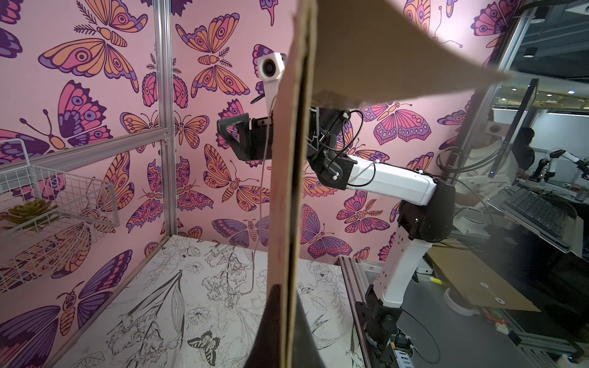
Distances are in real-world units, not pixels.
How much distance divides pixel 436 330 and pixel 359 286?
245 millimetres

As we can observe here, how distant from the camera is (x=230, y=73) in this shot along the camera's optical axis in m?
0.68

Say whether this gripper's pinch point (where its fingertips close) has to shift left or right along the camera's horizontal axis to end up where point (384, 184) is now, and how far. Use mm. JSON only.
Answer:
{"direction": "right", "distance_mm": 197}

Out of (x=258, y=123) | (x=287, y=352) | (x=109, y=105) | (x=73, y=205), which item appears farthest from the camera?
(x=109, y=105)

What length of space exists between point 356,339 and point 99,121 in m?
0.87

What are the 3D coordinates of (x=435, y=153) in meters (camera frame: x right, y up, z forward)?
(0.530, 0.089, 0.726)

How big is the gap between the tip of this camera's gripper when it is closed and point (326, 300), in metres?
0.69

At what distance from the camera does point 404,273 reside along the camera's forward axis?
489 millimetres

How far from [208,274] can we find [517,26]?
1.14 meters

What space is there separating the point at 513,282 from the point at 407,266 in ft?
2.47

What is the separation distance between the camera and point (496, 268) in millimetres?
895

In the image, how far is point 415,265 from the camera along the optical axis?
0.48 metres

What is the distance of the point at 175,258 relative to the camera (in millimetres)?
746

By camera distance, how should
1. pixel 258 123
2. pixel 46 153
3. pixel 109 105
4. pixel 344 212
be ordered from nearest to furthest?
1. pixel 258 123
2. pixel 46 153
3. pixel 109 105
4. pixel 344 212

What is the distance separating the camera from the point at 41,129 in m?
0.39

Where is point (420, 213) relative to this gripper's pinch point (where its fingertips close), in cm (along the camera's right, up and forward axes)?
(28.6, -1.6, 34.0)

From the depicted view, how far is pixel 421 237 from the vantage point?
1.440 feet

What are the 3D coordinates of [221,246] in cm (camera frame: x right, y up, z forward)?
(-25.8, -25.1, 84.5)

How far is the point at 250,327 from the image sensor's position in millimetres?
576

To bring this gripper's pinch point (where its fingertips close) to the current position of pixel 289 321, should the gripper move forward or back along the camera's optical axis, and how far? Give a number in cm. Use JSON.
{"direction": "back", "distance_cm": 2.4}

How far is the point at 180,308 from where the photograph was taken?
59.3 centimetres

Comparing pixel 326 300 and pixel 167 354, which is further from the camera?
pixel 326 300

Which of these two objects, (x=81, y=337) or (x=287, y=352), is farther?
(x=81, y=337)

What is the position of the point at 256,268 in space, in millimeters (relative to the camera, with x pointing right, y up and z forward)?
(-105, -305, 768)

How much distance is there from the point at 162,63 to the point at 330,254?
90.9 cm

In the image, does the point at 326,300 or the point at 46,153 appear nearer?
the point at 46,153

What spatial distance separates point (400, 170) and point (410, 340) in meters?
0.52
